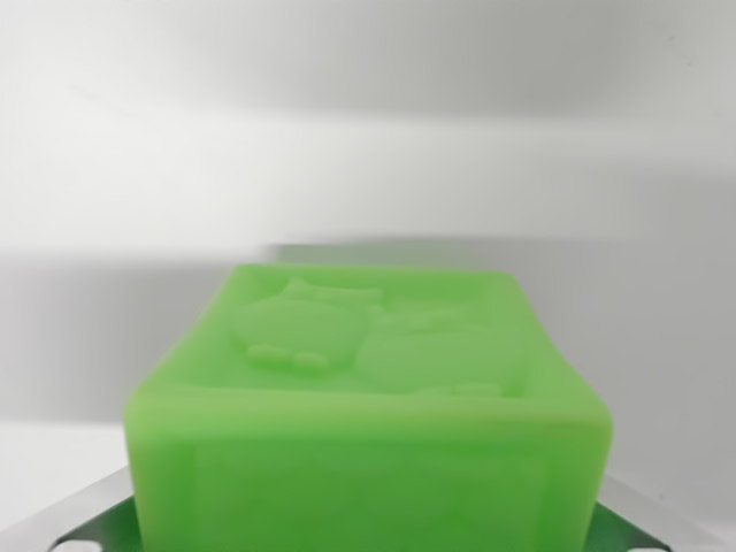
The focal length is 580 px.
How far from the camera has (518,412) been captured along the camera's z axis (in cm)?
6.9

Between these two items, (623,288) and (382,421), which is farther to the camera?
(623,288)

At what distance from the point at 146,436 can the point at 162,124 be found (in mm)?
67

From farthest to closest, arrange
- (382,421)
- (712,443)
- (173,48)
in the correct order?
(712,443) > (173,48) > (382,421)

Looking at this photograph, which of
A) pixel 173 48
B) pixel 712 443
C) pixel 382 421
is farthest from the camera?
pixel 712 443

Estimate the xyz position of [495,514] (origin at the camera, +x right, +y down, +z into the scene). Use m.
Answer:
(0.015, 0.030, 0.074)

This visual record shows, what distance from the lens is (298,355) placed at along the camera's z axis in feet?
0.258

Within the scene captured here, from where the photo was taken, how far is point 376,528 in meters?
0.074

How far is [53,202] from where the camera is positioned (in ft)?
0.386

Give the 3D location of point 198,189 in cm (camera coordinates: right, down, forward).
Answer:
(-3.5, -1.8, 11.7)

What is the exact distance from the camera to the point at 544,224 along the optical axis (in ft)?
0.388

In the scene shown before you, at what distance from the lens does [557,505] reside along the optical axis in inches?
2.91

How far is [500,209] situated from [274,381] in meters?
0.063

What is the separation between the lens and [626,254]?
0.394ft

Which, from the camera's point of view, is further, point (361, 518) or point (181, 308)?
point (181, 308)

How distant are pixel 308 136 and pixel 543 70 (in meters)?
0.046

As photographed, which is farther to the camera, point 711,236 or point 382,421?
point 711,236

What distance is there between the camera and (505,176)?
115mm

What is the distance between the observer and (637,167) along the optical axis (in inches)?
4.52

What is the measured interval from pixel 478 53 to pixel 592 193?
1.40 inches

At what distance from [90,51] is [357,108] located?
0.050m

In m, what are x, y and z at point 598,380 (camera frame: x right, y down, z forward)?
(0.049, 0.022, 0.129)
